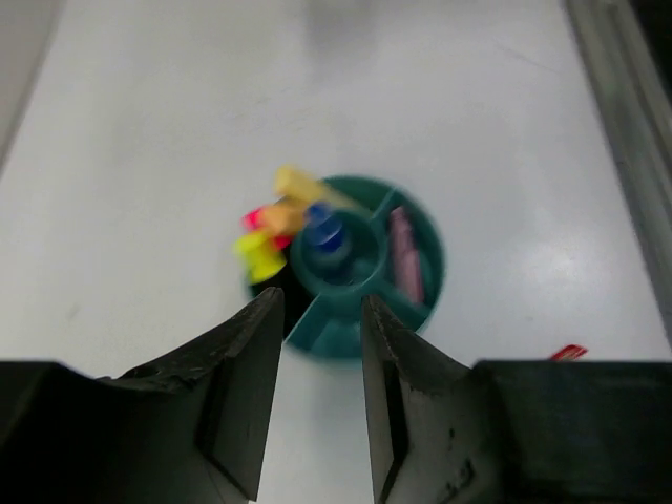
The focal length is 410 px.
**State the lateral offset of the pink marker at <404, 252> with respect to the gripper tips. Measure in inches. Reply in plain English.**
With respect to the gripper tips, the lateral displacement of the pink marker at <404, 252> is 2.4 inches right.

**What's the along-axis gap between the gripper tips and the pink marker at <404, 252>? Measure in inches. Reply in plain English.**
In the pointing direction, the distance still to close between the jaws and the pink marker at <404, 252> is 5.1 inches.

